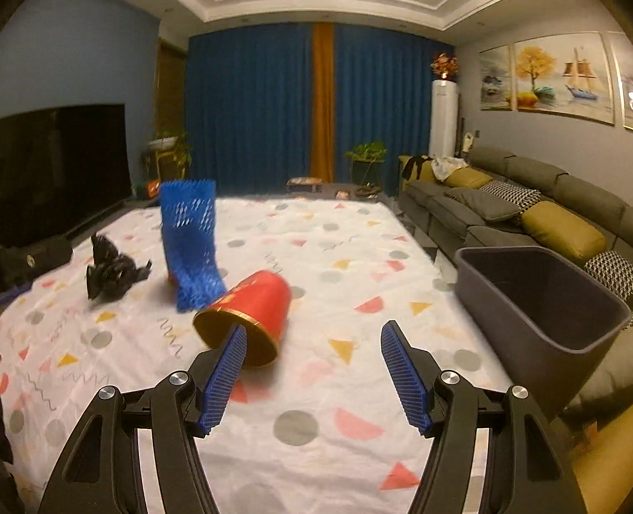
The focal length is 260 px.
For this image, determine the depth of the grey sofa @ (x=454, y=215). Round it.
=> About 1.6 m.
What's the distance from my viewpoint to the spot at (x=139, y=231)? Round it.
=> It's 0.5 m away.
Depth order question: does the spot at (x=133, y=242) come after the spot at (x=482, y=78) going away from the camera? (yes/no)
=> no
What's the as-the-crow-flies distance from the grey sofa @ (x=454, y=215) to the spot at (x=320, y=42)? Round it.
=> Just about 2.8 m.
